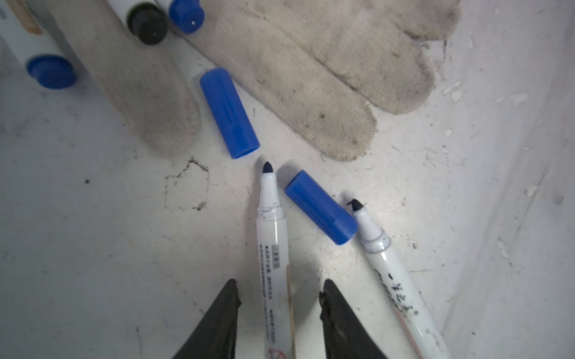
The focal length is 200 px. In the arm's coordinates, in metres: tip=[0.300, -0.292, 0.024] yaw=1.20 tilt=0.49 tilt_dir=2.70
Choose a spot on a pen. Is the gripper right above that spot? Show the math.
Pen: at (270, 248)
Spot straight below the gripper: (280, 293)
Error right in the picture ≈ -0.004 m
Error up in the picture ≈ 0.021 m
Picture right, in the arm's axes = (cos(yaw), sin(yaw)) = (cos(1.20), sin(1.20)) = (0.362, 0.932)
Picture up, in the arm's axes = (-sin(yaw), cos(yaw)) = (-0.932, 0.362)
Move = error right · picture right + error up · picture up = -0.004 · (0.362, 0.932) + 0.021 · (-0.932, 0.362) = (-0.021, 0.004) m
New position = tip + move = (0.300, -0.292) + (-0.021, 0.004) = (0.279, -0.288) m
Distance to move = √((-0.021)² + 0.004²) = 0.021 m
Lined up (within 0.02 m)? 0.021 ≥ 0.02, so no
